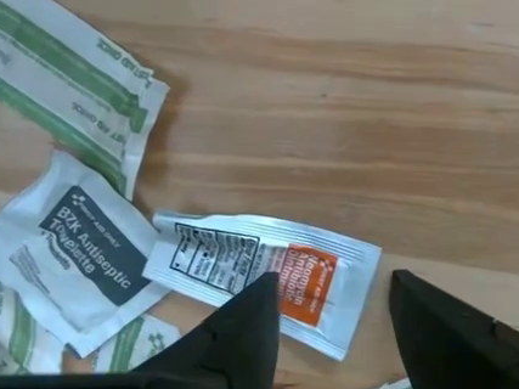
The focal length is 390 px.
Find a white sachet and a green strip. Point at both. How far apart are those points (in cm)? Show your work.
White sachet: at (66, 243), depth ≈ 9.9 cm
Green strip: at (86, 150), depth ≈ 9.3 cm
Offset across the image ≈ 2.4 cm
Depth offset = 9.9 - 9.3 = 0.6 cm
Total distance = sqrt(offset across the image^2 + depth offset^2) = sqrt(2.4^2 + 0.6^2) = 2.5 cm
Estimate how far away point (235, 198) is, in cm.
9.2
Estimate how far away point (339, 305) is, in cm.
9.5
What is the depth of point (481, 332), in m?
0.069
